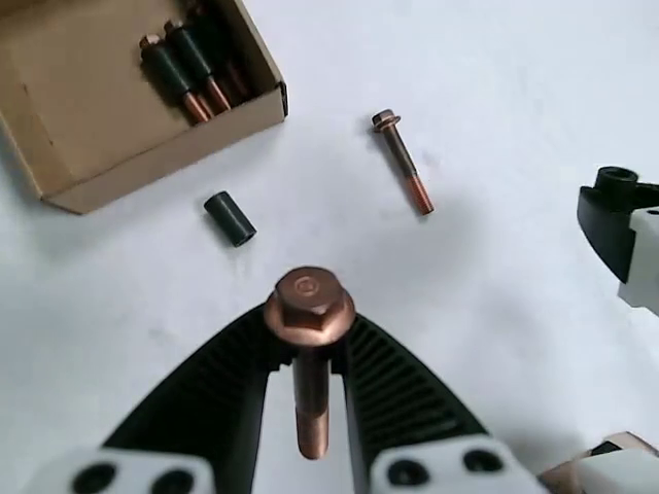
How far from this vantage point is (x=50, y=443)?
0.277 metres

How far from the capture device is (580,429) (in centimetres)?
29.5

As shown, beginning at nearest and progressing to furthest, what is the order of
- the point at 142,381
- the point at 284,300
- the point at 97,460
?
the point at 97,460
the point at 284,300
the point at 142,381

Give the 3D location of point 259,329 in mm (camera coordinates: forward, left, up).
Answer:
(116, 15, -22)

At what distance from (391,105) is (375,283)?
11.7cm

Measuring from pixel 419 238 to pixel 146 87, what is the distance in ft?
0.648

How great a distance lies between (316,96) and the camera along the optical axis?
30.3 cm

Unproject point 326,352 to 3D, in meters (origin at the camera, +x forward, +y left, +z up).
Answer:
(0.115, -0.001, -0.027)

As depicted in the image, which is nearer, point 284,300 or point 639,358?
point 284,300

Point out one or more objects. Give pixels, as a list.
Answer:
- held bolt (307, 413)

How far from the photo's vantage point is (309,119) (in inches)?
11.85

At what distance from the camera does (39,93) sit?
290mm

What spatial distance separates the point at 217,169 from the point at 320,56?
0.329 feet

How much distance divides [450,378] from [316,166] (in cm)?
15.8

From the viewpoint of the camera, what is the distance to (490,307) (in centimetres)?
29.8

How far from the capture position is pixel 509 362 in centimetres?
29.6

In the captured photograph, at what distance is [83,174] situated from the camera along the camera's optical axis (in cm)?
28.9

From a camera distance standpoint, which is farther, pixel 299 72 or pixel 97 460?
pixel 299 72
